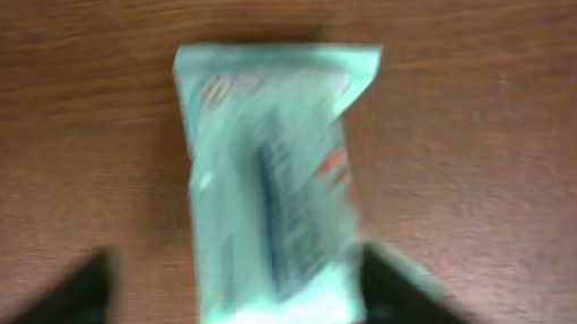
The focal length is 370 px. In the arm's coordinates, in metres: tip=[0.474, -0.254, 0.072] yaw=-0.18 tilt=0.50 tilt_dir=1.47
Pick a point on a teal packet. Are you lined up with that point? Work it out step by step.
Teal packet: pixel (269, 145)
Going straight down, the gripper lands at: (237, 243)
Offset right in the picture ≈ 0.010 m
Offset up in the picture ≈ 0.032 m
Picture right, in the arm's axes = (cos(yaw), sin(yaw)) = (cos(-0.18), sin(-0.18)) = (0.984, -0.179)
Picture up, in the arm's axes = (-sin(yaw), cos(yaw)) = (0.179, 0.984)
Move = offset right × picture right + offset up × picture up = 0.010 × (0.984, -0.179) + 0.032 × (0.179, 0.984) = (0.016, 0.030) m
Goal = tip + move = (0.474, -0.254) + (0.016, 0.030) = (0.490, -0.224) m
Length of the move = √(0.016² + 0.030²) = 0.034 m
Lined up (within 0.02 m)? 0.034 ≥ 0.02, so no
